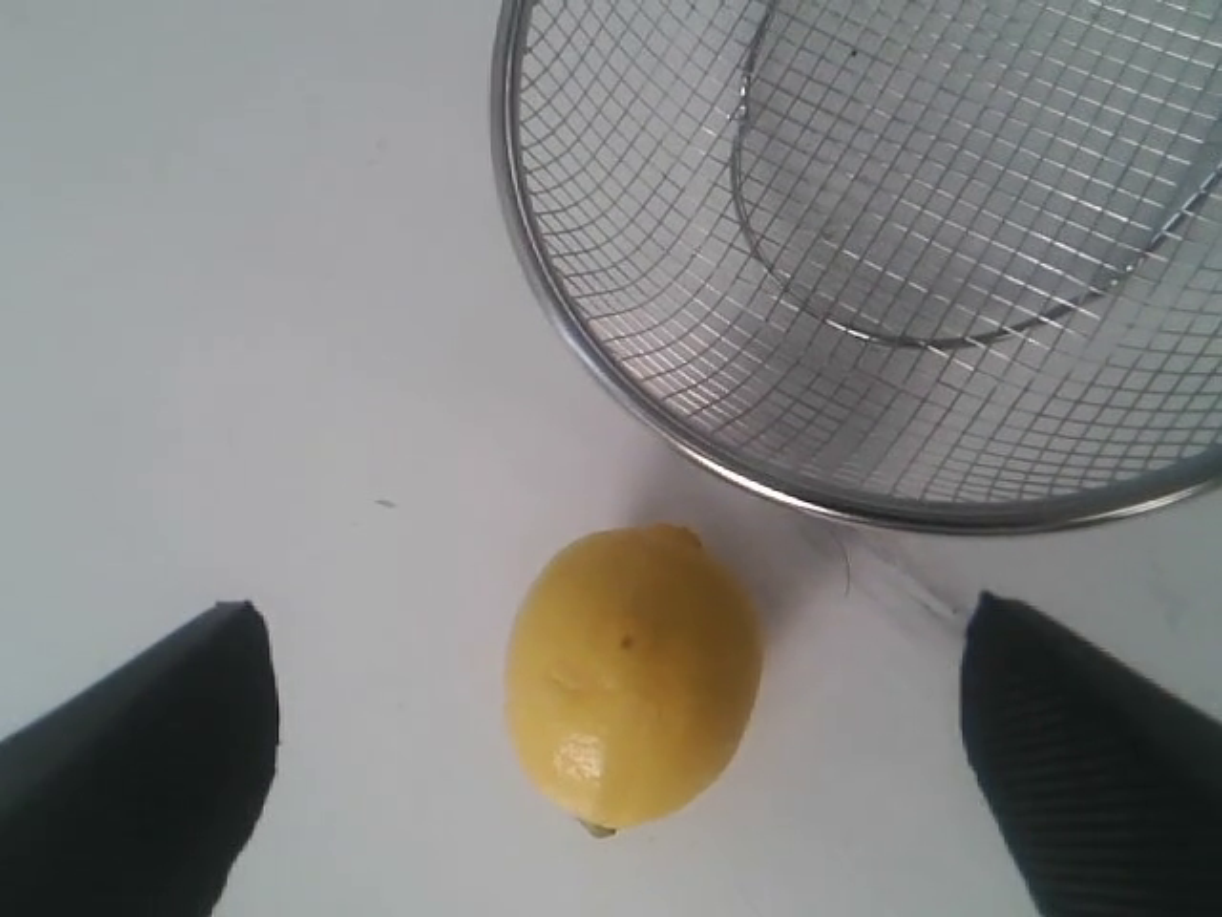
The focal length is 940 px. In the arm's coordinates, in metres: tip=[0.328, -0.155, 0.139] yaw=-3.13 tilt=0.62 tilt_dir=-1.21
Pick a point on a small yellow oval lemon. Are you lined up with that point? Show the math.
Small yellow oval lemon: at (634, 677)
Where the gripper would land if it went straight down: (707, 651)
Error right in the image ≈ -0.014 m
Error up in the image ≈ -0.005 m
Image right, in the arm's axes = (cos(yaw), sin(yaw)) = (cos(-3.13), sin(-3.13)) = (-1.000, -0.012)
Image up, in the arm's axes = (-sin(yaw), cos(yaw)) = (0.012, -1.000)
Move = error right × image right + error up × image up = -0.014 × (-1.000, -0.012) + (-0.005) × (0.012, -1.000) = (0.014, 0.005) m
Target = tip + move = (0.328, -0.155) + (0.014, 0.005) = (0.342, -0.150) m
Distance to move = √(0.014² + 0.005²) = 0.015 m
Lined up (within 0.02 m)? 0.015 < 0.02, so yes
